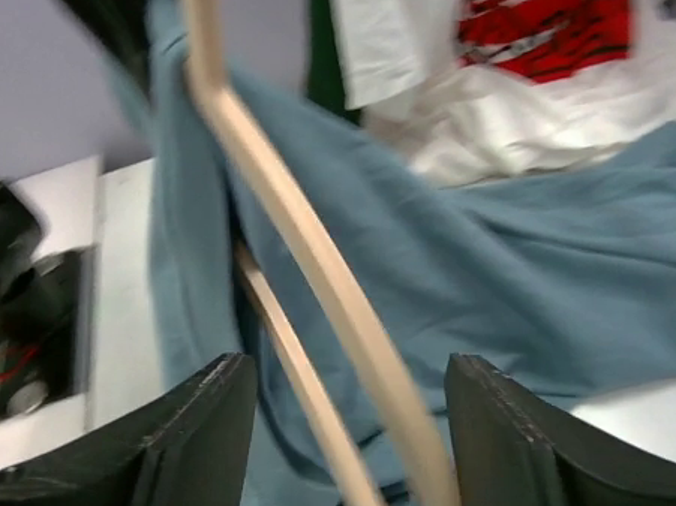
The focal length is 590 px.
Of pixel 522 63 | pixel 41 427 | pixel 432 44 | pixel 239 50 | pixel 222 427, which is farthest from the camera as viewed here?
pixel 239 50

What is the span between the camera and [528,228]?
0.487 meters

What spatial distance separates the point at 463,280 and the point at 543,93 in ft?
0.859

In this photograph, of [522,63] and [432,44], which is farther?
[522,63]

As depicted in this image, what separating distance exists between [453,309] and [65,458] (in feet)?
1.204

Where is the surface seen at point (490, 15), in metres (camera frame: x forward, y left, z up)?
(0.661, -0.170, 0.262)

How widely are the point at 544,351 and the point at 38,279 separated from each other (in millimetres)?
427

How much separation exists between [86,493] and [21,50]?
73.7 centimetres

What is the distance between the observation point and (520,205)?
0.531m

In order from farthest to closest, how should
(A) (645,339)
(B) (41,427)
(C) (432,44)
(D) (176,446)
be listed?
(C) (432,44)
(B) (41,427)
(A) (645,339)
(D) (176,446)

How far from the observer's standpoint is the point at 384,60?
51.7 centimetres

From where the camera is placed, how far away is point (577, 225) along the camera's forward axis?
0.476 m

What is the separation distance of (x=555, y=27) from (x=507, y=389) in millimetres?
676

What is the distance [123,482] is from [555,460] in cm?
5.5

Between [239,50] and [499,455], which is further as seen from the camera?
[239,50]

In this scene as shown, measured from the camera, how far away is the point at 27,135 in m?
0.734

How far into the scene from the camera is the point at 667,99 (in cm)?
60.1

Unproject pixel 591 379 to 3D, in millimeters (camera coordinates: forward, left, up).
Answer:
(387, -170, -85)

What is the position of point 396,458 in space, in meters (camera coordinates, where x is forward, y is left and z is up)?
(0.370, -0.037, -0.132)

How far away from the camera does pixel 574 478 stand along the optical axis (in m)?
0.067

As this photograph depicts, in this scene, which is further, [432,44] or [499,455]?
[432,44]

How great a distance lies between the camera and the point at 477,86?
0.603 m

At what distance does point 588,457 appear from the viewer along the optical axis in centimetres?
7.7
